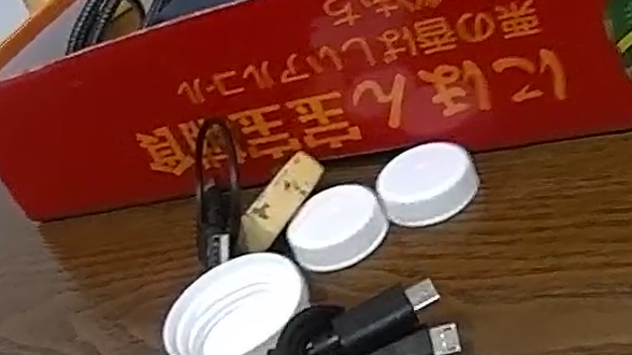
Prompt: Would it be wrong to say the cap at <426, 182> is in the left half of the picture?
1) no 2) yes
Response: 2

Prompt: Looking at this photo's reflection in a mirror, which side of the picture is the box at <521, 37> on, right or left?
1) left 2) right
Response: 1

